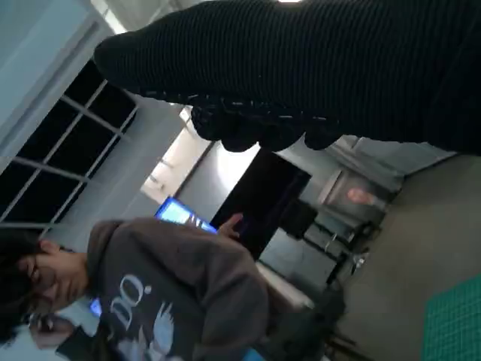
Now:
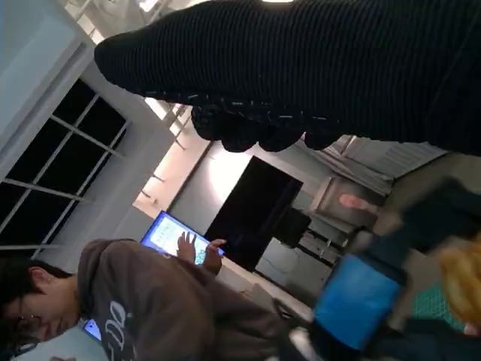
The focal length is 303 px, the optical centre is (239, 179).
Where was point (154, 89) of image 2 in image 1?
on the gripper
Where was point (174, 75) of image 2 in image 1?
on the gripper
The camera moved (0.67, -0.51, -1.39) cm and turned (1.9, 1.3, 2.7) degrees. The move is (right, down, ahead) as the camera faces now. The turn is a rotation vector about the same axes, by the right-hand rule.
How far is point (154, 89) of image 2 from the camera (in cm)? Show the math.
Same point in image 1: it moves with the camera, so can't triangulate
Depth ~ 8.3 cm
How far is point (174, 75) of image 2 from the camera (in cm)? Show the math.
Same point in image 1: it moves with the camera, so can't triangulate
Depth ~ 7.9 cm
